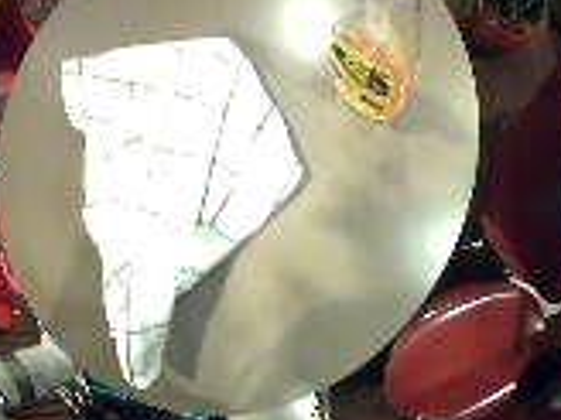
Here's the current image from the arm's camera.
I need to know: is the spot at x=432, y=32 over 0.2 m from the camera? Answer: yes
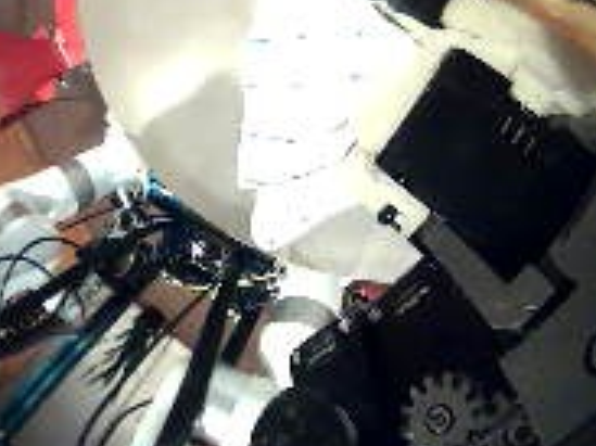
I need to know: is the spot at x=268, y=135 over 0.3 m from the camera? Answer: no
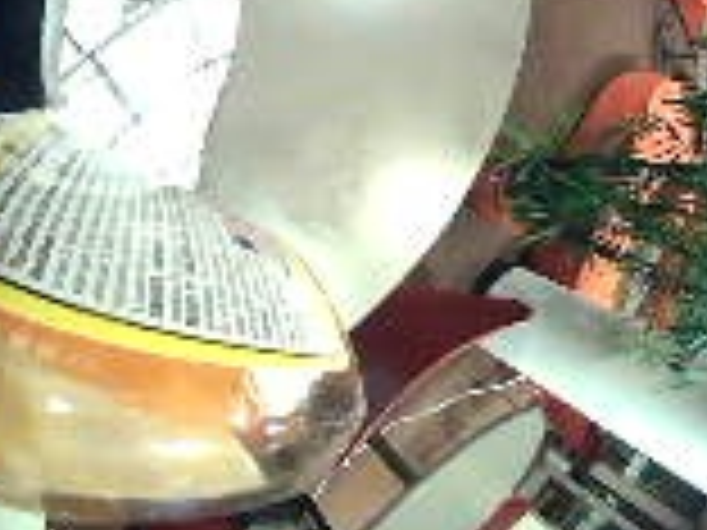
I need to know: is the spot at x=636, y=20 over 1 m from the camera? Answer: yes
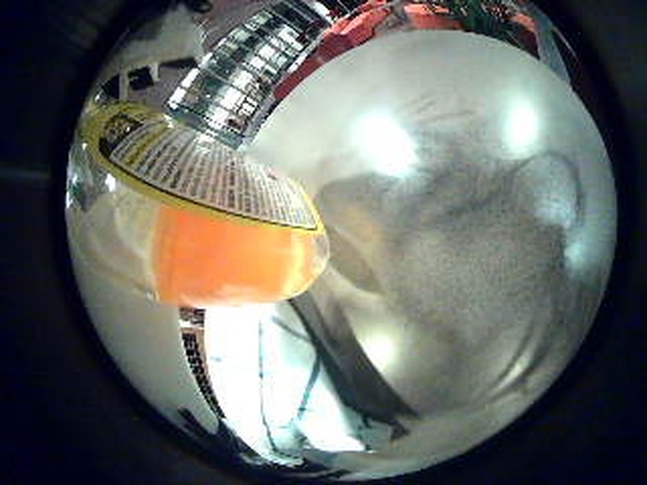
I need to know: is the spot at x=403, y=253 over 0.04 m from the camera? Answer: yes
